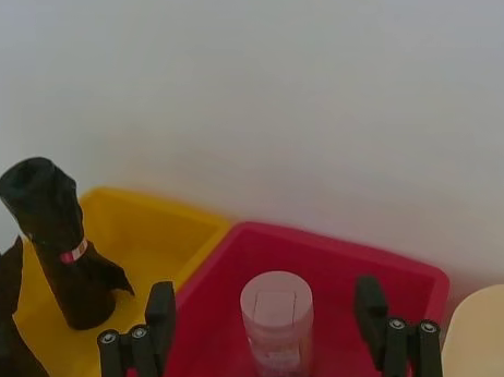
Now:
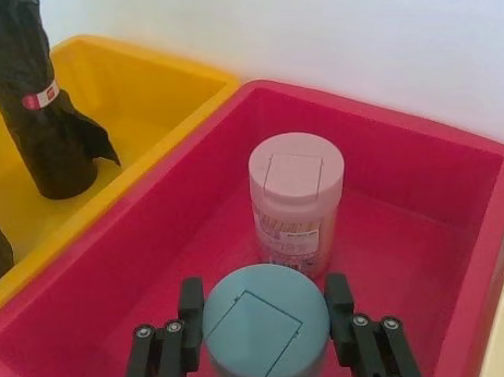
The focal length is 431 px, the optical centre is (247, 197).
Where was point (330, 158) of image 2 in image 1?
[301, 292]
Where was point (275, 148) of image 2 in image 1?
[259, 286]
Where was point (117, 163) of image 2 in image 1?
[131, 294]
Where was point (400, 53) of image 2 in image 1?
[350, 202]
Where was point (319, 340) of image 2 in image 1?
out of view
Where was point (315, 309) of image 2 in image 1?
out of view
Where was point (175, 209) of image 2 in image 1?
[184, 337]
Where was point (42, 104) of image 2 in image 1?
[75, 257]
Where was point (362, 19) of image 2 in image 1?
[318, 178]
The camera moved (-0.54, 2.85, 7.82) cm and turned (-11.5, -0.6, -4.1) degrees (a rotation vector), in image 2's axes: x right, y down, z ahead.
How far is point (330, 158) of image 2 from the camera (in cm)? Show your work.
Same point in image 1: (301, 292)
Lens distortion: small
Without the rotation = (301, 292) rotated by (11.5, 0.6, 4.1) degrees = (301, 208)
Parallax in y = 208 - 158 = 50 px
Pixels from centre = 208 - 197 = 11 px
Depth = (focal length · move down - pixels from centre · move ahead) / parallax = (431 · 2.85 - 11 · 7.82) / 50 = (1228.35 - 86.02) / 50 = 1142.33 / 50 = 22.8 cm
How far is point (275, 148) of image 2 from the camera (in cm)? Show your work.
Same point in image 1: (259, 286)
Lens distortion: small
Without the rotation = (259, 286) rotated by (11.5, 0.6, 4.1) degrees = (260, 199)
Parallax in y = 199 - 148 = 51 px
Pixels from centre = 199 - 197 = 2 px
Depth = (focal length · move down - pixels from centre · move ahead) / parallax = (431 · 2.85 - 2 · 7.82) / 51 = (1228.35 - 15.64) / 51 = 1212.71 / 51 = 23.8 cm
